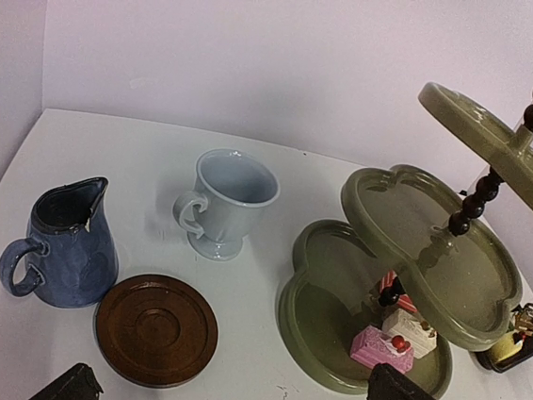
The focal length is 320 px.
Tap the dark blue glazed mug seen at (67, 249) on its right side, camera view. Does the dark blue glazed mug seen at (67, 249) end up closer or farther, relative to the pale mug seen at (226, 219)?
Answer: farther
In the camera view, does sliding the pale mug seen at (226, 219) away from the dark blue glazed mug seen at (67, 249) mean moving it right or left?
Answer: right
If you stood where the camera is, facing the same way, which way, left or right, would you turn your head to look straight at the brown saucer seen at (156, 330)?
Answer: left
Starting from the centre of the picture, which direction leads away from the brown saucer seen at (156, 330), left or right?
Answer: right
